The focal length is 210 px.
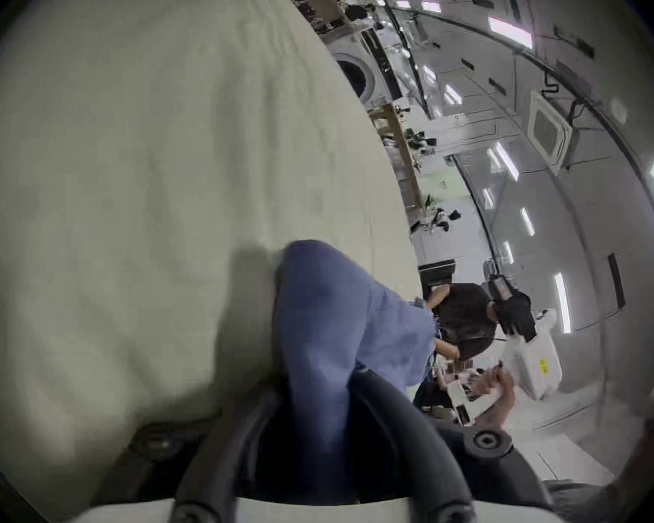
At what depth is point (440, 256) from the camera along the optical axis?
204.67 inches

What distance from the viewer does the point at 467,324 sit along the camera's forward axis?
114.7cm

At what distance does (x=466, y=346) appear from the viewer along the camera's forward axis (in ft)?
3.733

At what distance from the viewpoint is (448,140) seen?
17.797ft

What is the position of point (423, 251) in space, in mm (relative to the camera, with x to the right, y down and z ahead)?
(2524, -248, 5242)

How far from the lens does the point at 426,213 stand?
4087 mm

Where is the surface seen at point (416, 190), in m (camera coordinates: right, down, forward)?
(0.982, -0.779, 2.146)

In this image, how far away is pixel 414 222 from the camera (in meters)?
4.343

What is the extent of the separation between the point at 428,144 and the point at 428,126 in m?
2.661

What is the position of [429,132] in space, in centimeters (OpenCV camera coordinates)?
(324.0, -399.6, 543.9)

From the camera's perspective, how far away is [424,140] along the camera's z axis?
12.383ft

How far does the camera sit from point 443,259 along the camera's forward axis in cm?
518.4

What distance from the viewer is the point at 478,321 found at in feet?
3.733

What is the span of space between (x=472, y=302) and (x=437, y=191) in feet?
14.898
